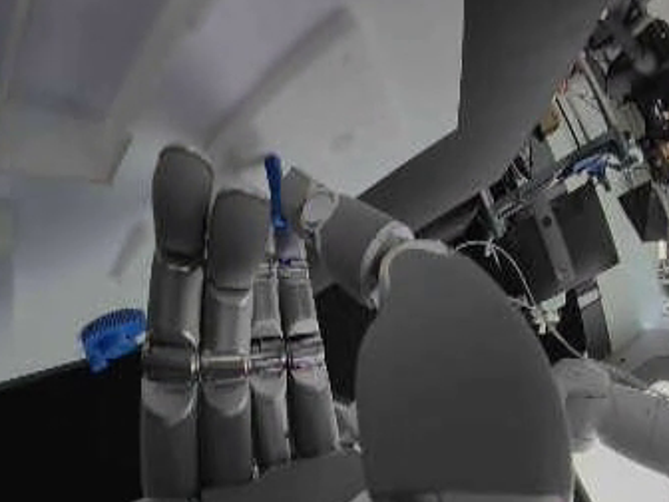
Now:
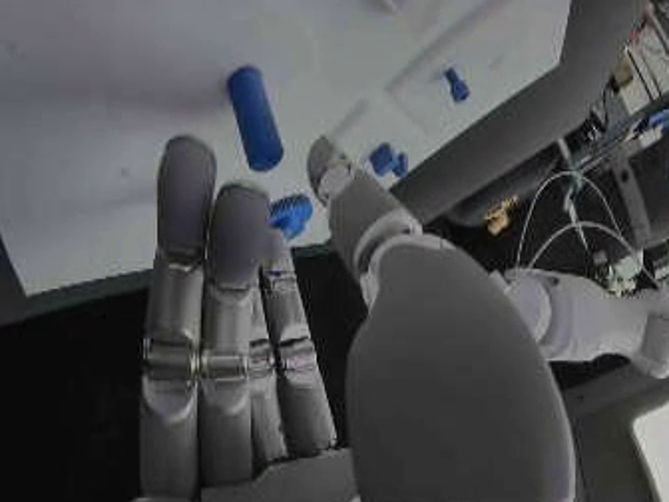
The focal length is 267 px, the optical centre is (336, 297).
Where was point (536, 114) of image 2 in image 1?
[440, 178]
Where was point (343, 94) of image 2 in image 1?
[102, 229]
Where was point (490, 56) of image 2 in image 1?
[330, 133]
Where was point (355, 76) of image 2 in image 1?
[103, 210]
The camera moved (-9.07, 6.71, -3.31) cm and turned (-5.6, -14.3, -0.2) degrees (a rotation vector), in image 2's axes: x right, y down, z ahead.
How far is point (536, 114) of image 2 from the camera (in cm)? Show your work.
Match in image 1: (440, 178)
Lens distortion: too large to triangulate
Depth ≈ 30.3 cm
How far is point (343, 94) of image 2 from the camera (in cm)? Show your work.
Match in image 1: (102, 229)
Lens distortion: too large to triangulate
Depth ≈ 15.4 cm
